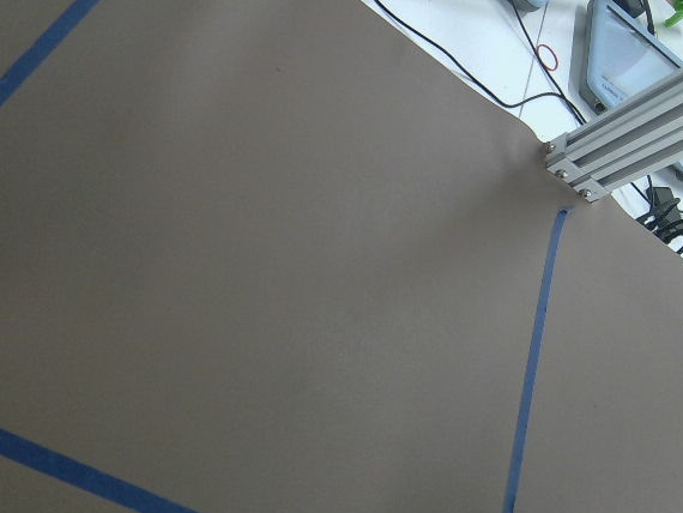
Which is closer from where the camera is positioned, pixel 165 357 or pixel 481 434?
pixel 165 357

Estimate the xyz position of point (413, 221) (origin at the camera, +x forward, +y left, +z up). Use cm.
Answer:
(41.9, -5.5, 2.7)

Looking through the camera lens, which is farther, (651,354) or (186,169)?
(651,354)

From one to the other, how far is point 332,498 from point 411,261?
0.169 m

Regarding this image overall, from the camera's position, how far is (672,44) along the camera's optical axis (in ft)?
3.159

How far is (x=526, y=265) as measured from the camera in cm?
46.5

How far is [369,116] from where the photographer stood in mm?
431

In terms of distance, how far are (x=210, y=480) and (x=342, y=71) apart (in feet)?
0.994

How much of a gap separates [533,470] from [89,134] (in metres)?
0.368

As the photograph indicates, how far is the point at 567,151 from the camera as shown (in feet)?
1.624

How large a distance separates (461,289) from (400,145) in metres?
0.122

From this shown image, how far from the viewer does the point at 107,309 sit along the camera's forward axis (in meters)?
0.295

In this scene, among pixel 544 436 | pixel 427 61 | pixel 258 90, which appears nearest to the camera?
pixel 258 90

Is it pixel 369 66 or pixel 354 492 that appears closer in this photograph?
pixel 354 492

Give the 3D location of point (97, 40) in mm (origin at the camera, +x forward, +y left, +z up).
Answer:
(339, 149, 132)

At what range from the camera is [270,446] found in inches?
12.38

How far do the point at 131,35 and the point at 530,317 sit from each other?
1.165 feet

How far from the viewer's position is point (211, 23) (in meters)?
0.384

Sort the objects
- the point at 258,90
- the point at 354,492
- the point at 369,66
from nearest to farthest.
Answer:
the point at 354,492 < the point at 258,90 < the point at 369,66

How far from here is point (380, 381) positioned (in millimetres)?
361

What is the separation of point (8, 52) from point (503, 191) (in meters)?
0.372

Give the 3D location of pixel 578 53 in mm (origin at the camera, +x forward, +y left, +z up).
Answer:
(823, -352, 302)

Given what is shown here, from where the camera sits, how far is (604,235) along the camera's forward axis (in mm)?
532
